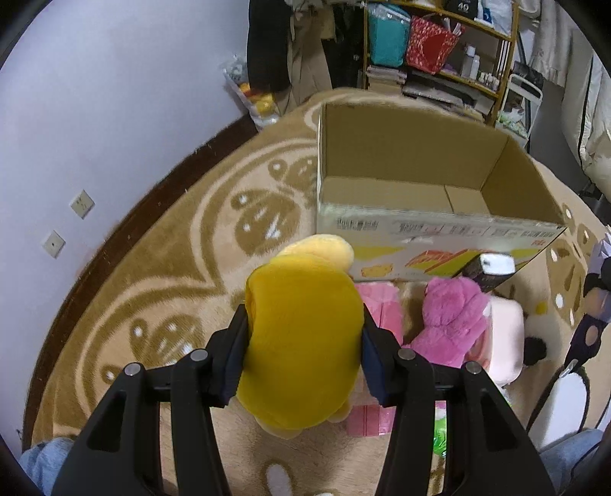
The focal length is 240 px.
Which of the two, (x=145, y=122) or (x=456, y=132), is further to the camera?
(x=145, y=122)

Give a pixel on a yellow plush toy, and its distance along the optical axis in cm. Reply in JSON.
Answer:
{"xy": [302, 343], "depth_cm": 9.0}

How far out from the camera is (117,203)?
779 mm

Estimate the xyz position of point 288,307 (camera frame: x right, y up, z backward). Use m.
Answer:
(-0.006, -0.024, -0.096)

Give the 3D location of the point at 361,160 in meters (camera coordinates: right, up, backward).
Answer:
(0.072, 0.108, -0.266)

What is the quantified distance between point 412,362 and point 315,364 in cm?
3.9

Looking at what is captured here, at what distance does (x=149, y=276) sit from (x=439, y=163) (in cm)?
39.4

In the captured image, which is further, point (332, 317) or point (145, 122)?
point (145, 122)

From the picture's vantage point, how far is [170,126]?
83.7 centimetres

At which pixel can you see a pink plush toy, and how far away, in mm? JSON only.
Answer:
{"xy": [455, 321], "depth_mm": 143}

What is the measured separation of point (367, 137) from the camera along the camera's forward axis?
0.777 ft

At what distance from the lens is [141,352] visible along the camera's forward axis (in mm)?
200

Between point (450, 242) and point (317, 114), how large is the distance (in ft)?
1.350

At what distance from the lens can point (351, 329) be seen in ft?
0.319

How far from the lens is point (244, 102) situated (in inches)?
39.52

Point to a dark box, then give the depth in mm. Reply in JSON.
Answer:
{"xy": [485, 275], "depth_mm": 154}

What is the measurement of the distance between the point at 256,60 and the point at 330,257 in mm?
1095

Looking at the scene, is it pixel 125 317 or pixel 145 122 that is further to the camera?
pixel 145 122

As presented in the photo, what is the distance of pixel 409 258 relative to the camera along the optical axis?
0.577 ft

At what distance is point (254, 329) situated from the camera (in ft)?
0.315

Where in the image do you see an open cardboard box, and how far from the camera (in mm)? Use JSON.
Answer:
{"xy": [420, 168], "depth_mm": 263}
